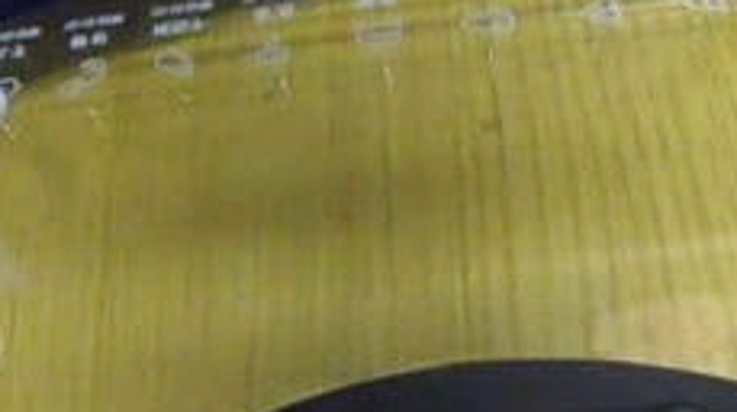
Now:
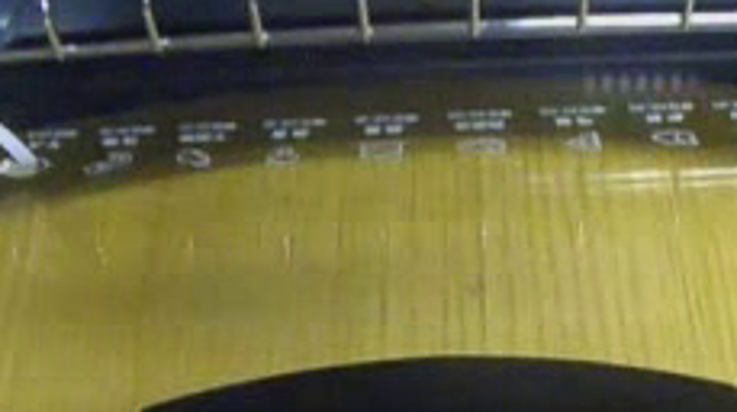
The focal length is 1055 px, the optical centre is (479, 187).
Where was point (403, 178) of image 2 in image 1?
[403, 59]
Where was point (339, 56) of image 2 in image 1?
out of view
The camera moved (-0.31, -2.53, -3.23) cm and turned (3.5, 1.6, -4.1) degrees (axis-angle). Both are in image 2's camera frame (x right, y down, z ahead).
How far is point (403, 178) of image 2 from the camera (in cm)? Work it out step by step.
Match in image 1: (403, 59)
Lens distortion: too large to triangulate
Depth ≈ 26.6 cm
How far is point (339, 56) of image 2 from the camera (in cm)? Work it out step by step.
Match in image 1: out of view, so can't triangulate
Depth ≈ 25.5 cm
